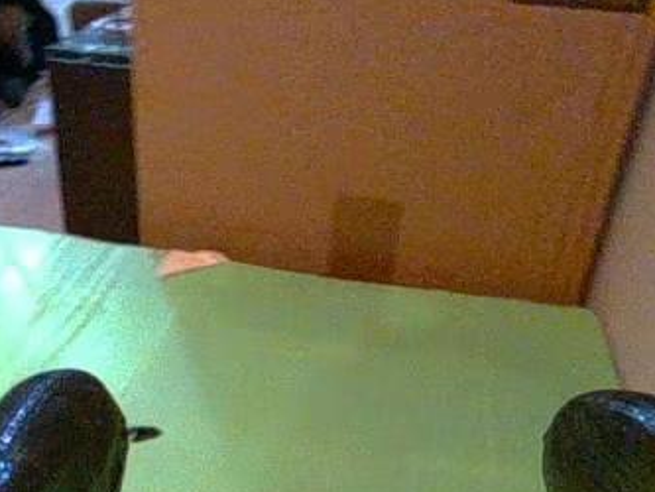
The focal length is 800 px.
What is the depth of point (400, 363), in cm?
47.1
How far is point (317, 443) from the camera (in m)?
0.40
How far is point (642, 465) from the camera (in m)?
0.08
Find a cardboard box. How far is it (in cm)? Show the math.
Position in the image: (390, 83)
Edge pixels: (136, 95), (640, 95)
Size in the image = 640 − 136 = 504 px
Actual size ≈ 32.6 cm
Distance = focal length × actual size / size in the image = 800 × 32.6 / 504 = 51.7 cm
